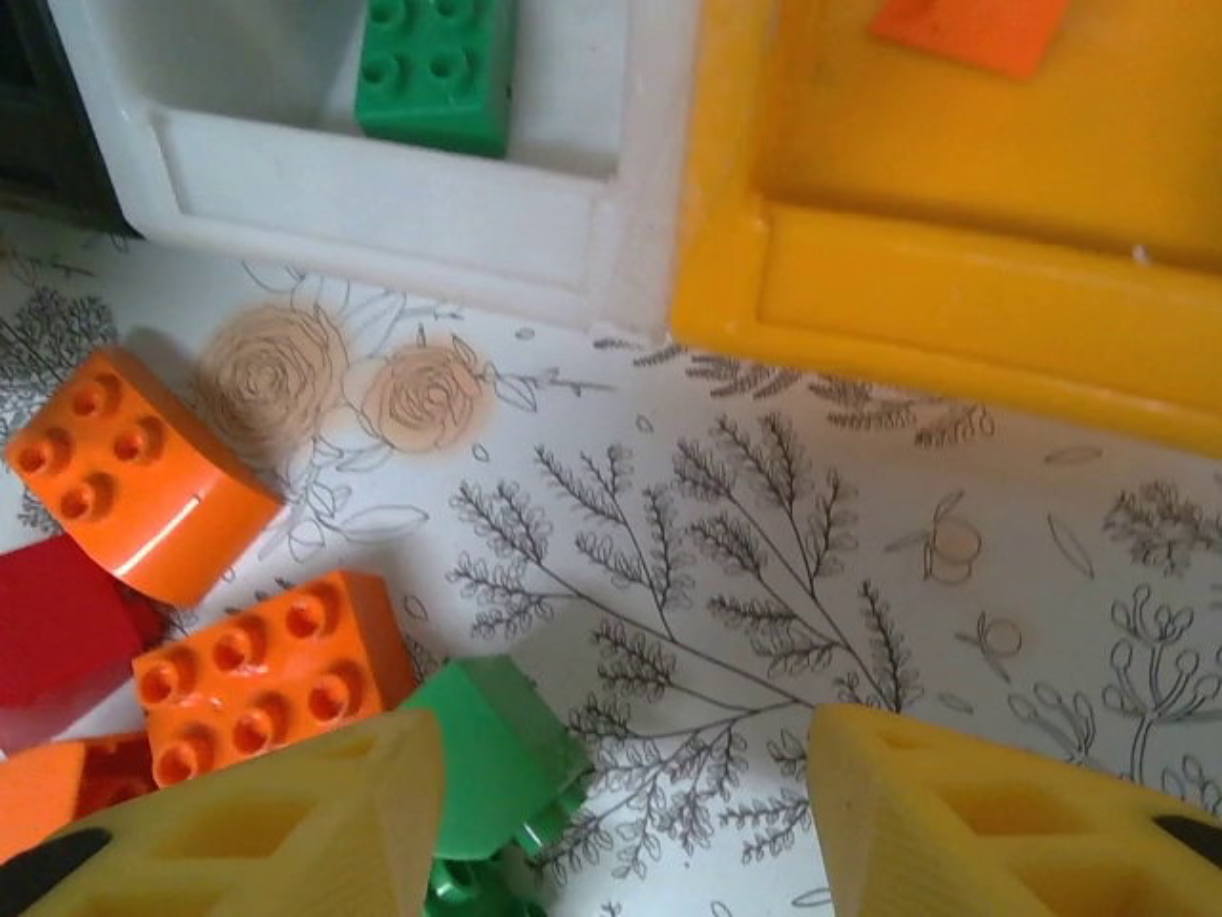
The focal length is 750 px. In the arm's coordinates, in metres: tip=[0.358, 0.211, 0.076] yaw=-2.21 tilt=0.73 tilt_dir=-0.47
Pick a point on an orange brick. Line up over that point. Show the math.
Orange brick: at (312, 660)
Where the gripper would land: (668, 715)
Gap right in the picture ~ -0.068 m
Gap up in the picture ~ 0.012 m
Picture right, in the arm's axes = (cos(yaw), sin(yaw)) = (cos(-2.21), sin(-2.21)) = (-0.597, -0.803)
Picture up, in the arm's axes = (-sin(yaw), cos(yaw)) = (0.803, -0.597)
Move = gap right * picture right + gap up * picture up = -0.068 * (-0.597, -0.803) + 0.012 * (0.803, -0.597) = (0.050, 0.047) m
Goal = tip + move = (0.358, 0.211) + (0.050, 0.047) = (0.408, 0.258) m
Length of the move = sqrt(0.050**2 + 0.047**2) = 0.069 m
Lined up already (within 0.02 m)? 0.069 >= 0.02, so no
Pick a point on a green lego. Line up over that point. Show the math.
Green lego: at (434, 75)
Where the gripper would land: (668, 715)
Gap right in the picture ~ -0.045 m
Gap up in the picture ~ 0.138 m
Picture right, in the arm's axes = (cos(yaw), sin(yaw)) = (cos(-2.21), sin(-2.21)) = (-0.597, -0.803)
Picture up, in the arm's axes = (-sin(yaw), cos(yaw)) = (0.803, -0.597)
Move = gap right * picture right + gap up * picture up = -0.045 * (-0.597, -0.803) + 0.138 * (0.803, -0.597) = (0.138, -0.046) m
Goal = tip + move = (0.358, 0.211) + (0.138, -0.046) = (0.496, 0.165) m
Length of the move = sqrt(0.138**2 + (-0.046)**2) = 0.145 m
Lined up already (within 0.02 m)? 0.145 >= 0.02, so no
